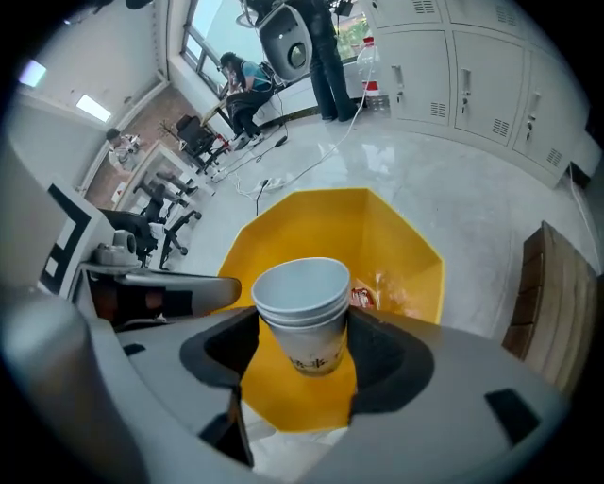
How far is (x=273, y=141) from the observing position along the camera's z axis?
133.8 cm

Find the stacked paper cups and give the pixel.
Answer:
[299, 301]

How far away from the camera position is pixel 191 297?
0.090 metres

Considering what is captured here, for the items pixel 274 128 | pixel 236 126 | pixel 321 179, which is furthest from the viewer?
pixel 274 128

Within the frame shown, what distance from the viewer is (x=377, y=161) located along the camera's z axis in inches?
20.95

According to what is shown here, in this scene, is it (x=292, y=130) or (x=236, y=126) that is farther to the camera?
(x=236, y=126)

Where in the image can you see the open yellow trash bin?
[326,224]

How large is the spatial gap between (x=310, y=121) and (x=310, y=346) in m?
1.661

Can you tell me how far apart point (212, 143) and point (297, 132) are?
212.0cm

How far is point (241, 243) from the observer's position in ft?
0.618

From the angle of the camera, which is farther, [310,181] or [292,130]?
[292,130]

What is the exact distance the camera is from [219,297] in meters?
0.113

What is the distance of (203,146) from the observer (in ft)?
6.708

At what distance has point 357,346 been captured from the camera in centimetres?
7.2

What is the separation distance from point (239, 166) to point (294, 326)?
173.2 cm

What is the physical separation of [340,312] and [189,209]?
92.67 inches

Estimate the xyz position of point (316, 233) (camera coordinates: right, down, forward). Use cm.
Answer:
(2.3, -0.7, 20.8)

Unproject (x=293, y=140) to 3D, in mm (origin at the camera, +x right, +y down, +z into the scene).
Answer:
(-62, -839, 1067)

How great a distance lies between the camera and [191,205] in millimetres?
1757
